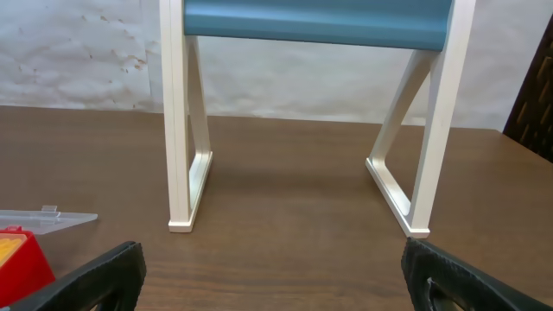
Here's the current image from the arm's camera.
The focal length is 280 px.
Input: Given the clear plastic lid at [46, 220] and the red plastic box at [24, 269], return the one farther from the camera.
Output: the clear plastic lid
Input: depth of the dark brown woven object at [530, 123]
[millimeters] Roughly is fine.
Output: 683 mm
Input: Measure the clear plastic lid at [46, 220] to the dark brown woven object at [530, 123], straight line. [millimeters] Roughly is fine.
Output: 967 mm
